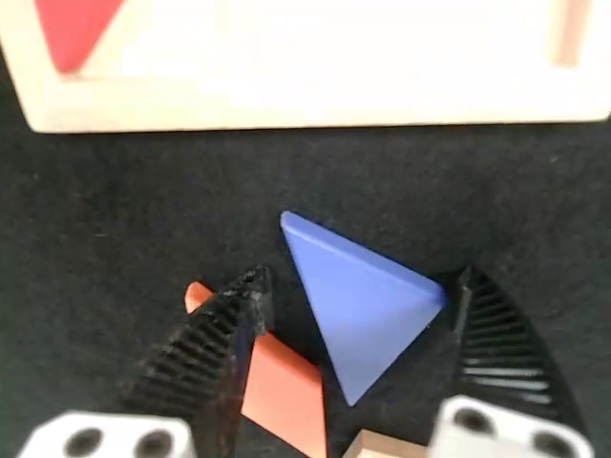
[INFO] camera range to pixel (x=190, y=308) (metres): 0.123
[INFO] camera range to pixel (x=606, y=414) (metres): 0.151
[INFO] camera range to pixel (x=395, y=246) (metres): 0.119
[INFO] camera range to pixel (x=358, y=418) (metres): 0.150
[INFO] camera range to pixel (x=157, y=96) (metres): 0.097
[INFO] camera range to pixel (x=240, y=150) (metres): 0.106
